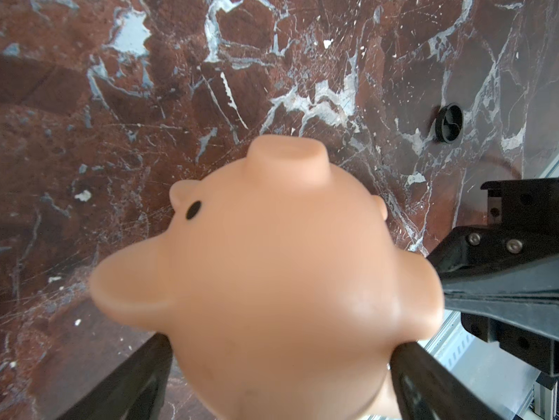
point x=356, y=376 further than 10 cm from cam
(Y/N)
N.

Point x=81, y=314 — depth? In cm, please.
12.7 cm.

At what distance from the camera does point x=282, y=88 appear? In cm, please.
15.4 cm.

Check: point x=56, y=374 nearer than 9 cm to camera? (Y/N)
N.

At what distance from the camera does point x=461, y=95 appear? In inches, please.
9.5 in.

